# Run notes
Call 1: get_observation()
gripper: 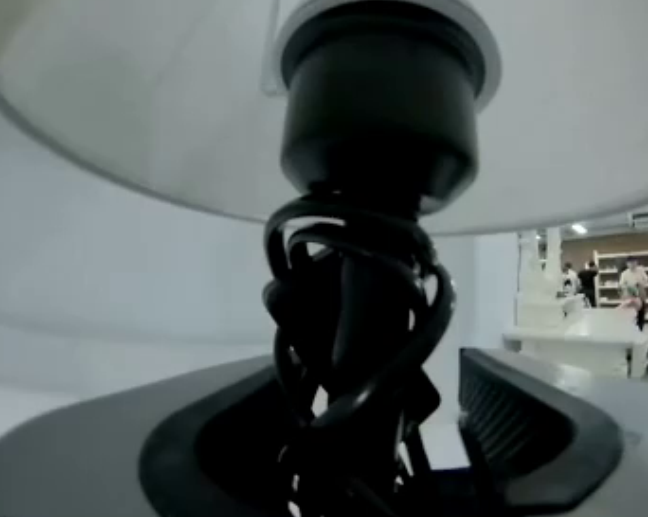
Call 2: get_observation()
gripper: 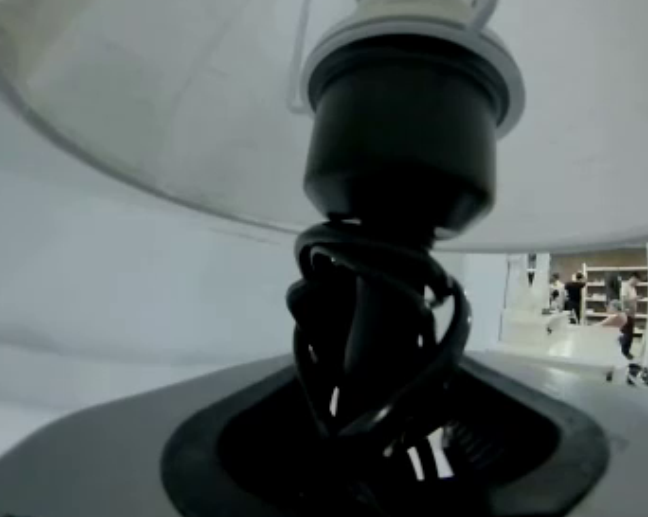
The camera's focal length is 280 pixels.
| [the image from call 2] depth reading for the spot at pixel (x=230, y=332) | 17.8 in |
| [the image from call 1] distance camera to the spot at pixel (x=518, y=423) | 2.6 in |
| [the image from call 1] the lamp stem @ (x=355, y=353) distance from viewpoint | 3.4 in |
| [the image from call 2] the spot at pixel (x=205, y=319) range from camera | 17.0 in |
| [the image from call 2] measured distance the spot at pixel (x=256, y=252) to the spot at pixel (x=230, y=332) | 5.2 in |
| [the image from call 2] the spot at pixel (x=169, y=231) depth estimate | 15.7 in |
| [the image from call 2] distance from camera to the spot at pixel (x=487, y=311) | 39.2 in |
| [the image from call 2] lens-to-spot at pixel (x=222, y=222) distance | 17.4 in |
